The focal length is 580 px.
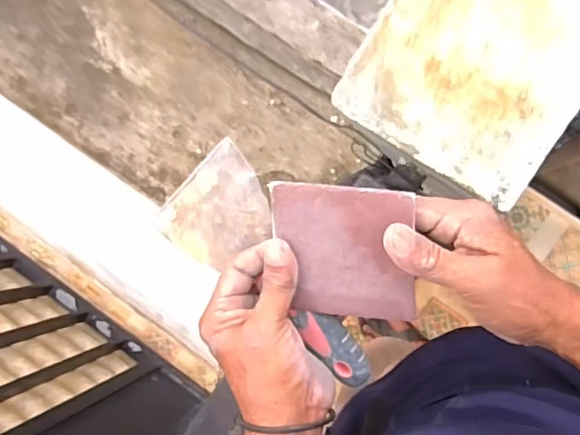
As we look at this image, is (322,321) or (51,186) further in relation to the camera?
(51,186)

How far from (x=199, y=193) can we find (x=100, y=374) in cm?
105.8

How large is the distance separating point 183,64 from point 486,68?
2.110 m

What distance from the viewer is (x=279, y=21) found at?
2.320 m

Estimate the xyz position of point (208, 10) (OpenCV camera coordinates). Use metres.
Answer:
(-0.306, -0.807, 2.371)

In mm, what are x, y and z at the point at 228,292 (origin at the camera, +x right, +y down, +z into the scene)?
(-42, 54, 416)

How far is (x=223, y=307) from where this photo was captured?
1.353ft

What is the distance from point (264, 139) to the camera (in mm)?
2304

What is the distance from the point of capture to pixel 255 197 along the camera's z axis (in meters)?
0.429

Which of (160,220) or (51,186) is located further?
(51,186)

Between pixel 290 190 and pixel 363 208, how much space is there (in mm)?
53

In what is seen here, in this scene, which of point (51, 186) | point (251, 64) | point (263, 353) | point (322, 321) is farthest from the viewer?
point (251, 64)

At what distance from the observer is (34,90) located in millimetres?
2516

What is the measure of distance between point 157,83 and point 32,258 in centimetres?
105.2

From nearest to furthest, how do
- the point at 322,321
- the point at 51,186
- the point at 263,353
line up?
1. the point at 263,353
2. the point at 322,321
3. the point at 51,186

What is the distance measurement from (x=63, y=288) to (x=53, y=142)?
975 mm

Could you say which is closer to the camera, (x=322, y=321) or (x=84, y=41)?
(x=322, y=321)

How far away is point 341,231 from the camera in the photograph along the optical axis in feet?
1.273

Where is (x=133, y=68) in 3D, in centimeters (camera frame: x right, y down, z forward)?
(-60.7, -58.7, 241.9)

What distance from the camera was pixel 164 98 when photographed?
241.2 cm

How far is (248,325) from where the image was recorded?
0.395 metres

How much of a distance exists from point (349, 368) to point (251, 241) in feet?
0.390

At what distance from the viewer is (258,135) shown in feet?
7.566
